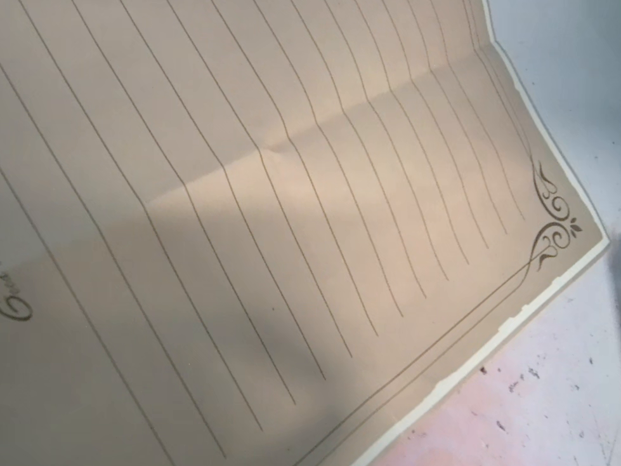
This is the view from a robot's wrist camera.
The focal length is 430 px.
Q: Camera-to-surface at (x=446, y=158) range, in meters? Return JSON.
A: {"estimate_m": 0.173}
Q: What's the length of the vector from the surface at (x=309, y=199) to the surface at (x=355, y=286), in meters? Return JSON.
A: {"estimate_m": 0.030}
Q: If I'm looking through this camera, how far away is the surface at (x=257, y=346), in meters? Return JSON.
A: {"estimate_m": 0.119}
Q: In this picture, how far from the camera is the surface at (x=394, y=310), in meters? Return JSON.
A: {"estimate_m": 0.144}
